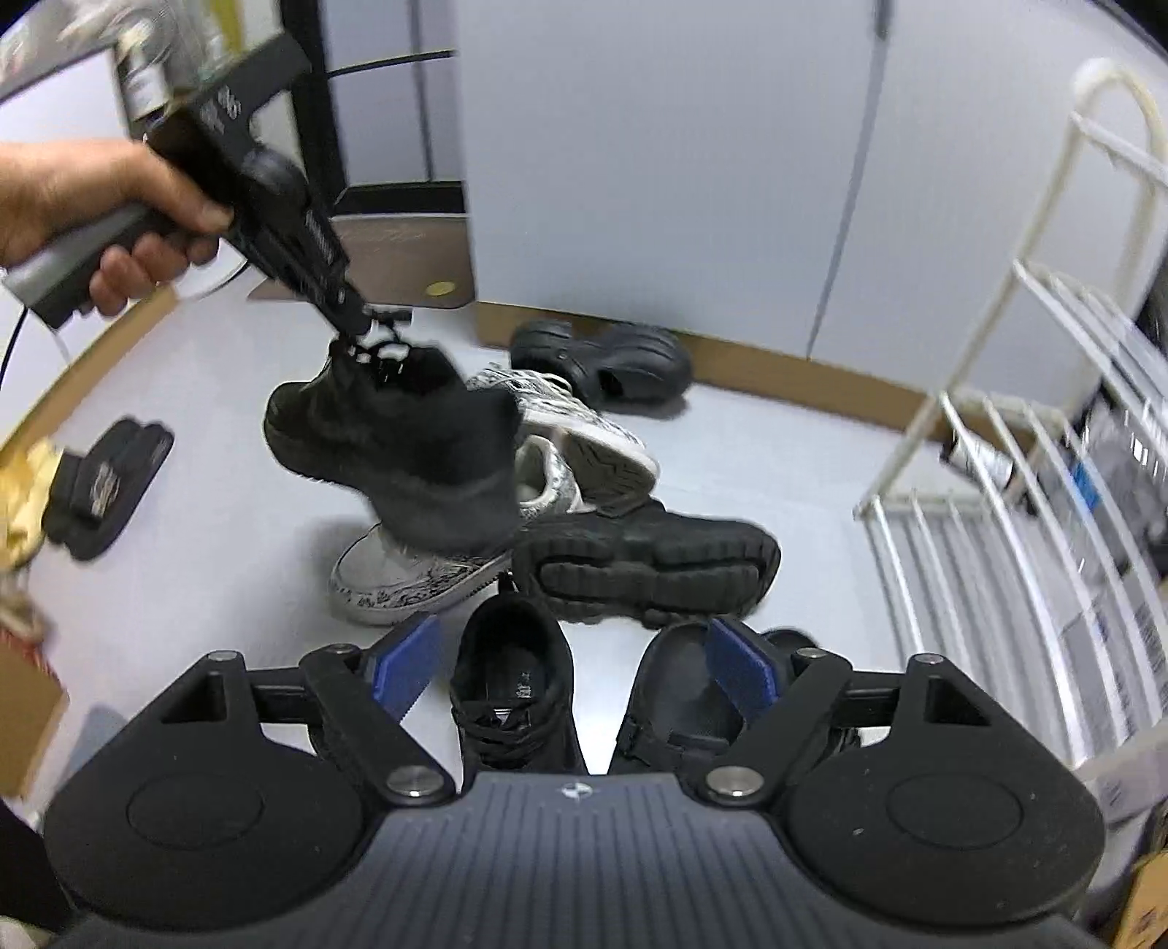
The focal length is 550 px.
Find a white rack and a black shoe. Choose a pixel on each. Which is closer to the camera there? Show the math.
White rack: pixel (987, 588), depth ≈ 56.7 cm
Black shoe: pixel (650, 565), depth ≈ 50.8 cm
Compare the depths: 50.8 < 56.7
Closer to the camera: black shoe
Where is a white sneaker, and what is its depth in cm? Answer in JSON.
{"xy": [610, 463], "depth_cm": 58.5}
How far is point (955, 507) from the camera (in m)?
0.602
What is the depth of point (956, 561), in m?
0.594
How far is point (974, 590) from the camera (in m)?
0.567
